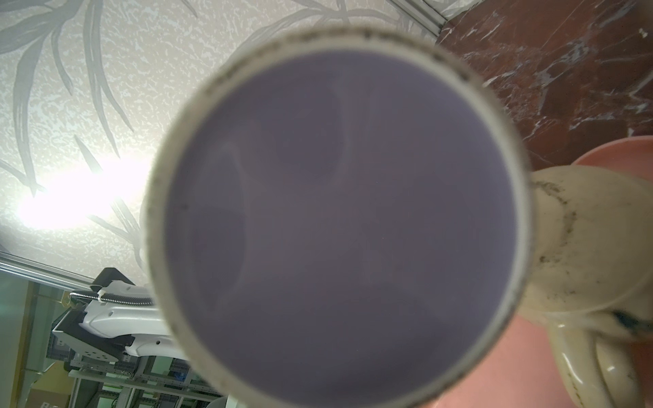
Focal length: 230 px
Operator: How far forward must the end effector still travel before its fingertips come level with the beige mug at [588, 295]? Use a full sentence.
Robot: To be level with the beige mug at [588, 295], the gripper must still advance 0.8 in.
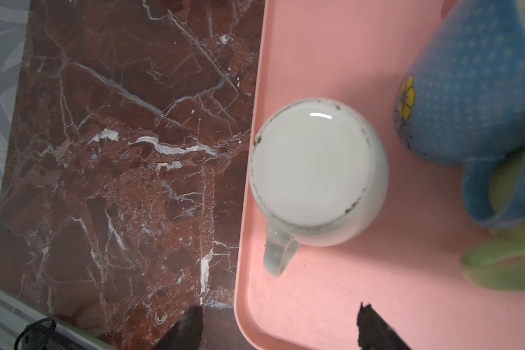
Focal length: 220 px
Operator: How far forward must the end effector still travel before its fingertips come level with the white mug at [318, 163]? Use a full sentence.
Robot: To be level with the white mug at [318, 163], the gripper must still advance 0.8 in.
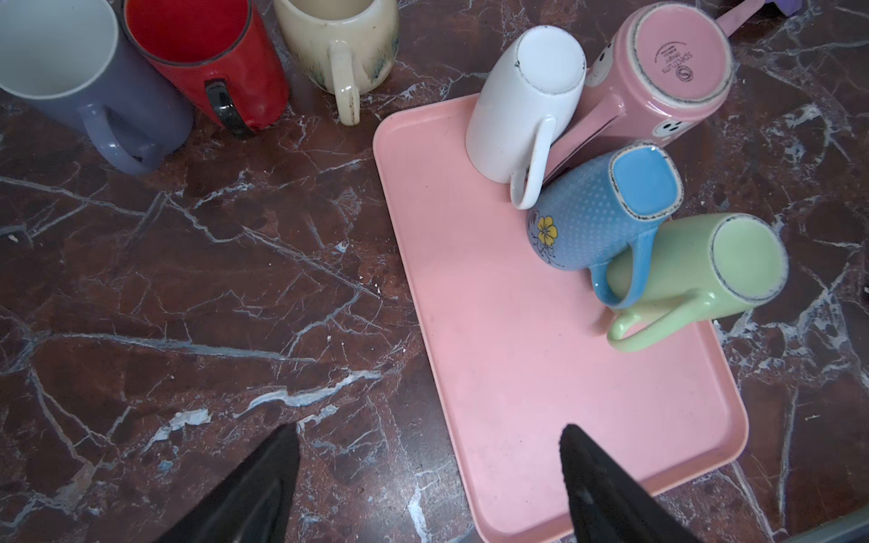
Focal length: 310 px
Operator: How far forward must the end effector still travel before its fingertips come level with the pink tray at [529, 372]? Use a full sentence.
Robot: To be level with the pink tray at [529, 372], the gripper must still advance 5.9 in.
